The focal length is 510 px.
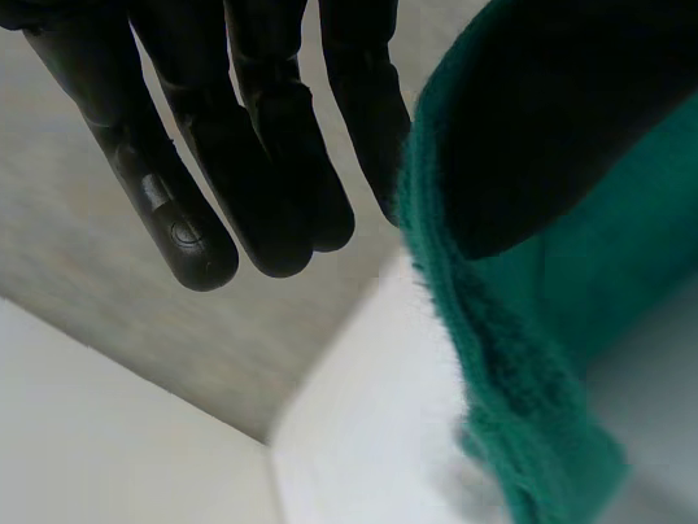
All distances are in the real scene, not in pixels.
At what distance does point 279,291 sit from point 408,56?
1.293 feet

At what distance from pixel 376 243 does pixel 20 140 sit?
0.503 metres

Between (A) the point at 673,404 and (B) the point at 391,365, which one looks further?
(B) the point at 391,365

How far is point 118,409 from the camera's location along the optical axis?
615 mm

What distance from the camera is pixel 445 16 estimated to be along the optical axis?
29.86 inches

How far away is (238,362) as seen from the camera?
2.533 feet

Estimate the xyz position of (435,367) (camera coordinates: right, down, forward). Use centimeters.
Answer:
(9.2, 11.4, 54.5)

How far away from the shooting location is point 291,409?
2.568 feet

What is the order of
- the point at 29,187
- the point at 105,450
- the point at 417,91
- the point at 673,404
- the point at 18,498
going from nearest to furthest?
the point at 673,404, the point at 18,498, the point at 105,450, the point at 29,187, the point at 417,91

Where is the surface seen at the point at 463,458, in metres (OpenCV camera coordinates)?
(0.097, 0.166, 0.424)

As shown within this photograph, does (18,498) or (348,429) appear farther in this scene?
(348,429)

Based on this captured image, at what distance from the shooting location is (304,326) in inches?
31.05

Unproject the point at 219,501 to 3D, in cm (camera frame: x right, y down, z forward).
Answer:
(-15.0, 27.7, 57.4)

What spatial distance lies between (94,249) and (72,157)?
12.4 centimetres

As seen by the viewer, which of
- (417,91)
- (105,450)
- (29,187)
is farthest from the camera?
(417,91)

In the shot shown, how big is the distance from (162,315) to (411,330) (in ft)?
1.183

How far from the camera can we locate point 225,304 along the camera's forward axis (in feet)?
2.462

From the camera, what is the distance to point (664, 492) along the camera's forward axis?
11.24 inches

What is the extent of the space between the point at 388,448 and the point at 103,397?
1.186 ft

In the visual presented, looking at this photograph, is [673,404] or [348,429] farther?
[348,429]

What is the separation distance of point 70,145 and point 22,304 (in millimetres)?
224

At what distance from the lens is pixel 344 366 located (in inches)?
28.51

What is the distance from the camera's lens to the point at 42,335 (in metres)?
0.653
